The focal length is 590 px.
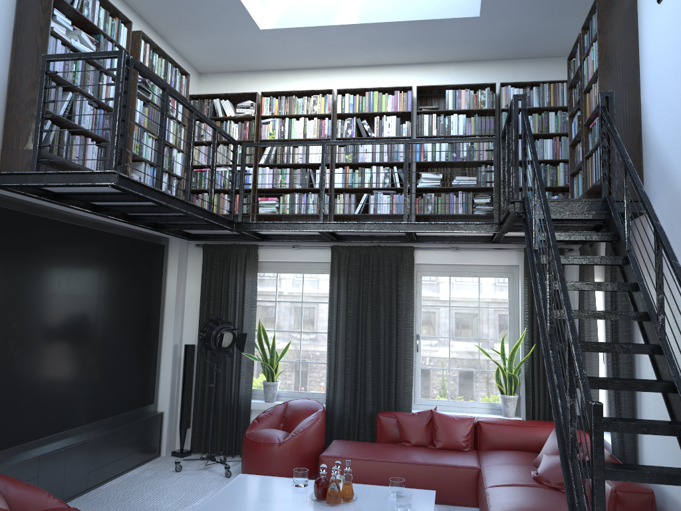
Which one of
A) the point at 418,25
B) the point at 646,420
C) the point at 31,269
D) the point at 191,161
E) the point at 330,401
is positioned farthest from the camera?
the point at 330,401

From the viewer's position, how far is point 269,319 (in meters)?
6.92

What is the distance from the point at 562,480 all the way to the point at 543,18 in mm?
4160

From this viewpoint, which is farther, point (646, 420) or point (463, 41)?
point (463, 41)

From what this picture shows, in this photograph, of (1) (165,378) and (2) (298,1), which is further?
(1) (165,378)

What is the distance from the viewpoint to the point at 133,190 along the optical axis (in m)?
4.05

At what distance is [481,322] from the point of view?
6482mm

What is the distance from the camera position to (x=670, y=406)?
300cm

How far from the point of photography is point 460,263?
6.46 m

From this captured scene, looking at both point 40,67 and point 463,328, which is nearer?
point 40,67

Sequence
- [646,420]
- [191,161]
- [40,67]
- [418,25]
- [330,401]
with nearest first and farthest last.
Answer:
[646,420] → [40,67] → [191,161] → [418,25] → [330,401]

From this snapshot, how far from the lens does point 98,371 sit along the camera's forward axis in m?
5.48

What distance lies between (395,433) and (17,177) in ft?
13.5

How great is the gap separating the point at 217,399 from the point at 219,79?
384 centimetres

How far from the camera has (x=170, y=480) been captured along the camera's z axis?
564 cm

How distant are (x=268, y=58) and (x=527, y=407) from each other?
188 inches

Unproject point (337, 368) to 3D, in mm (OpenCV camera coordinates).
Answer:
(-33, 1487, 6424)

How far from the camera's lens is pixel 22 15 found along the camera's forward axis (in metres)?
4.23

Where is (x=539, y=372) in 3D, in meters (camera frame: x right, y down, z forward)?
(2.04, 1.45, 6.07)

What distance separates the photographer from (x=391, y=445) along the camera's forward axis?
571cm

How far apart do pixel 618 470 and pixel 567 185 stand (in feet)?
13.1

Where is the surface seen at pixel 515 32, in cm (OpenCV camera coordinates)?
(179, -204, 602)

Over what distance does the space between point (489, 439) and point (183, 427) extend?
10.8 feet
